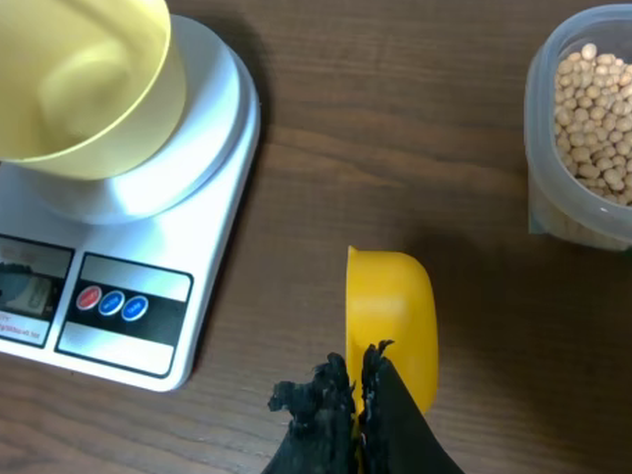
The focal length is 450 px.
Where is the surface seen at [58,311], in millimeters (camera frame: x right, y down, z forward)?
(-140, 41, 254)

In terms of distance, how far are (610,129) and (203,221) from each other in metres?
0.213

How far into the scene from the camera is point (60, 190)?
0.844 ft

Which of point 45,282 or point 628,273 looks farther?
point 45,282

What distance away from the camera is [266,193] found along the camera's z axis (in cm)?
28.0

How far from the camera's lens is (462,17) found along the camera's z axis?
30.5cm

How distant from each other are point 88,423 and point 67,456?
0.019 meters

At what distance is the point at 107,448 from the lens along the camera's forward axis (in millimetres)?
243

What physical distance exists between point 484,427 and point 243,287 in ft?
0.486

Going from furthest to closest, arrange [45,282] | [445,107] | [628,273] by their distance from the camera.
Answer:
[445,107]
[45,282]
[628,273]

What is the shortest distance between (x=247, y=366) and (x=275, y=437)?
39 mm

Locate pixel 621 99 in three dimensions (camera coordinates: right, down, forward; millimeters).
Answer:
(150, -68, 210)

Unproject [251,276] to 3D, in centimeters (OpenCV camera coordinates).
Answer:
(-3.7, 2.3, 26.3)

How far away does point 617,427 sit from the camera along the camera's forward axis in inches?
8.25

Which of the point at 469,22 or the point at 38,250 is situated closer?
the point at 38,250

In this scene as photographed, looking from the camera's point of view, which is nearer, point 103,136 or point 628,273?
point 103,136

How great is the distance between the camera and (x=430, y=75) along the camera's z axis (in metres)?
0.292

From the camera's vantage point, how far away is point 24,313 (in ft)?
0.844

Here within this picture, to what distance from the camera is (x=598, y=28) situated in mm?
208

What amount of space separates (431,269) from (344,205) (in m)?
0.064

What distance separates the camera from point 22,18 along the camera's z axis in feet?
0.835

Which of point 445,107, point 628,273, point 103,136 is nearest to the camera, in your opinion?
point 103,136
